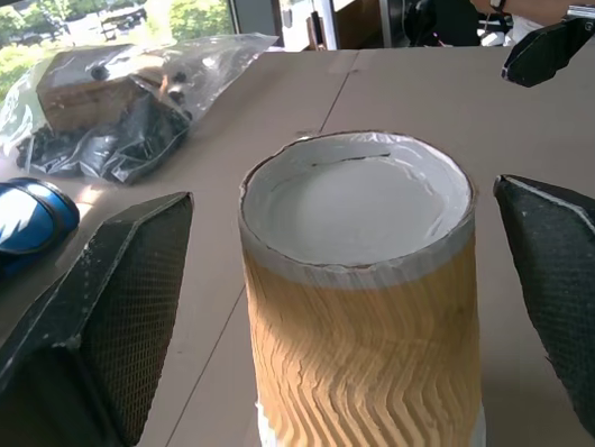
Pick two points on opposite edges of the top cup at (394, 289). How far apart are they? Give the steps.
True span ≈ 5.1 cm
Edges: (248, 296), (477, 286)
Span in pixels = sqrt((477 - 248)^2 + (296 - 286)^2) = 229 px
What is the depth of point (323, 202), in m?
0.103
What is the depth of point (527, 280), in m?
0.090
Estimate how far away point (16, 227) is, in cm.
34.2
